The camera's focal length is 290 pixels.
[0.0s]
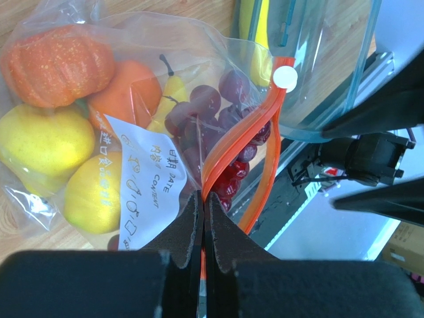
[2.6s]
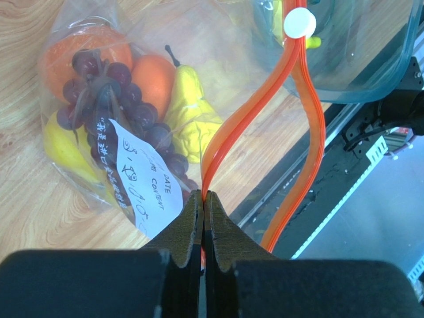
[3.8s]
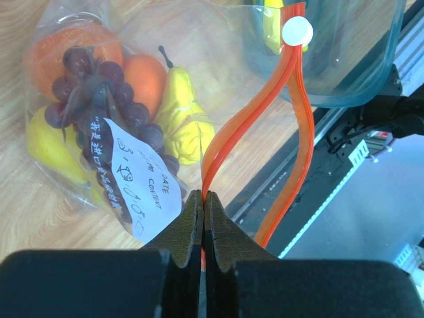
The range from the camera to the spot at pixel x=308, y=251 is 54.4cm.
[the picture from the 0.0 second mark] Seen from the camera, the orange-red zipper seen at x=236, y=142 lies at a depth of 13.2cm.
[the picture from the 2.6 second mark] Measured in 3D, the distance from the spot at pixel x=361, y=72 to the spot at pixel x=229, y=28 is 25.2cm.
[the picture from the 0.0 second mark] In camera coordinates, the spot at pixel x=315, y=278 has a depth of 3.2cm.
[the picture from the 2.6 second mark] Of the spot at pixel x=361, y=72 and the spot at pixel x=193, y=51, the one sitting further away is the spot at pixel x=361, y=72.
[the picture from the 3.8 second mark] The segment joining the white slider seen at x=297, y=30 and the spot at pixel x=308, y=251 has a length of 50.1cm.
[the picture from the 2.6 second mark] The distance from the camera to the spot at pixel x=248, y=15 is 37.1cm.
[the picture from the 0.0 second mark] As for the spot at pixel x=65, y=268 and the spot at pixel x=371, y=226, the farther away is the spot at pixel x=371, y=226.
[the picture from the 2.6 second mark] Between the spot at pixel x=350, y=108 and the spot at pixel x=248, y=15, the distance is 24.1cm.
